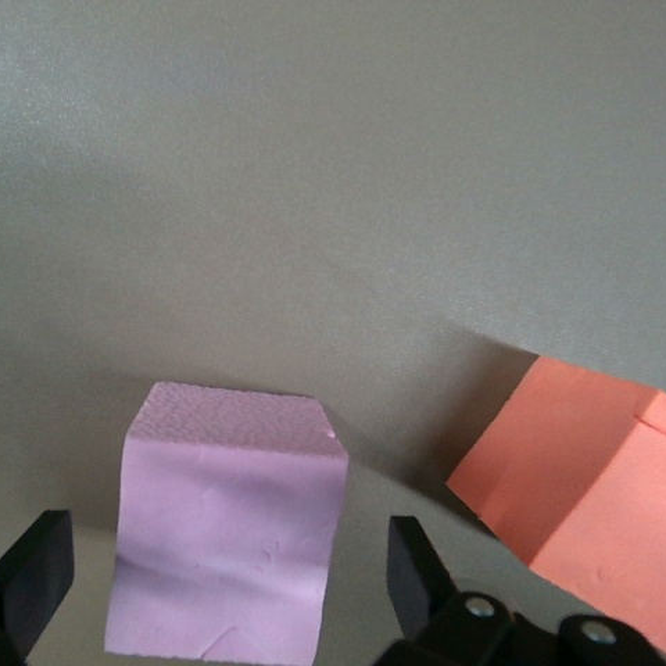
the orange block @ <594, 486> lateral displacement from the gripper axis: Right: 10.2 centimeters
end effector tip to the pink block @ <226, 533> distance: 2.6 centimeters
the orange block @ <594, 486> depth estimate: 14.8 centimeters
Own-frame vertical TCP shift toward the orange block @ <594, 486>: Up
